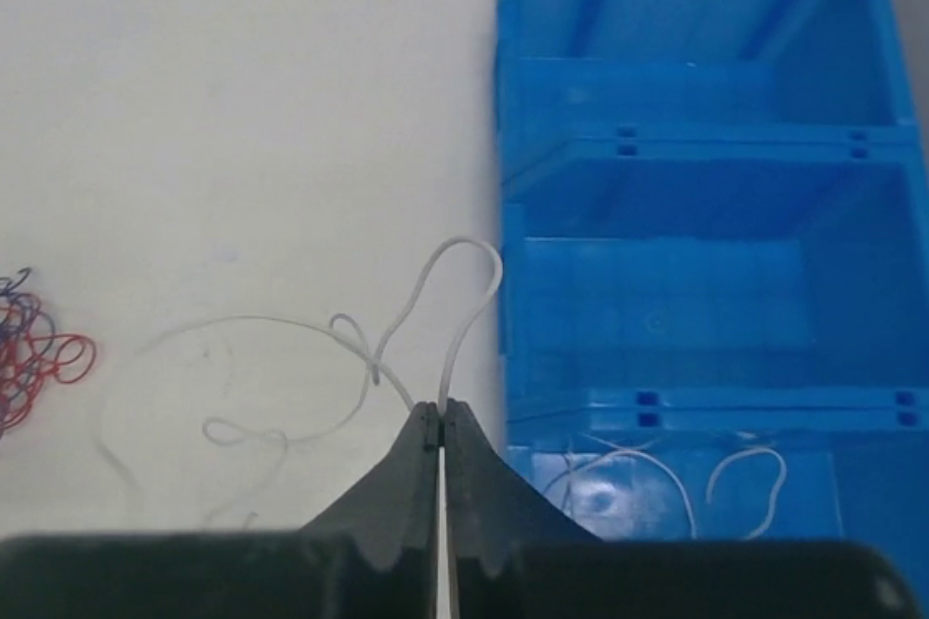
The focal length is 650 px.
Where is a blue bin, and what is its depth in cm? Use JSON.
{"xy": [646, 35], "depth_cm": 47.7}
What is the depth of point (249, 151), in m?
0.481
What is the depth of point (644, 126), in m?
0.366
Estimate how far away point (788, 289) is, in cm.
45.6
